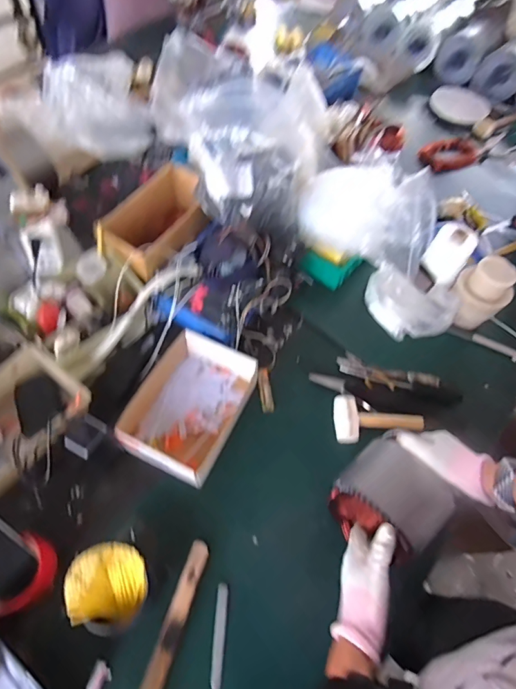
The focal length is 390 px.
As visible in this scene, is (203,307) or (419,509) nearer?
(419,509)

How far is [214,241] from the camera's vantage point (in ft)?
2.593

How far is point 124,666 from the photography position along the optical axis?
1.936 feet

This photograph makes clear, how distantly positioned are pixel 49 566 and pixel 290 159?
90.2 centimetres

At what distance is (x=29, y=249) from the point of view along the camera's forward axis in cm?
69.5

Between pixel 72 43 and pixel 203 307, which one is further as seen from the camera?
pixel 72 43

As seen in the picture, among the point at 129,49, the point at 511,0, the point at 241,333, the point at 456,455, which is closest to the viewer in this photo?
the point at 456,455

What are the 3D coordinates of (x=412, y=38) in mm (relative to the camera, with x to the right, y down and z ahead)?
(598, -1182, 1533)

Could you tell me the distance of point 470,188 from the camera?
1.231m

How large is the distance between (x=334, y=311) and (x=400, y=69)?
116.3cm

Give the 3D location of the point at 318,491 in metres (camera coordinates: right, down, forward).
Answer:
(0.111, 0.267, 0.718)

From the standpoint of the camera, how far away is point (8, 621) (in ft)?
1.824

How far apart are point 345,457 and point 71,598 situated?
0.488 meters

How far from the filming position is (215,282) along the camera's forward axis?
796 millimetres

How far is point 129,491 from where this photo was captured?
27.83 inches

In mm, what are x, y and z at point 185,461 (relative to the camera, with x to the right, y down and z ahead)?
(-133, 215, 724)

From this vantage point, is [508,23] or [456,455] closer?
[456,455]

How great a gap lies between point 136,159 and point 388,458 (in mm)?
1064

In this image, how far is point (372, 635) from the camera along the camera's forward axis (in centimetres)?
44.3

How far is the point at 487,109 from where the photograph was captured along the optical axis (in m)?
1.438

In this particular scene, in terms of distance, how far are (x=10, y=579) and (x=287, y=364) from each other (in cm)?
58.4

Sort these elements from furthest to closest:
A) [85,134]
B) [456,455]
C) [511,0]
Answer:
1. [511,0]
2. [85,134]
3. [456,455]

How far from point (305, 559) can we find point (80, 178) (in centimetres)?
111.3
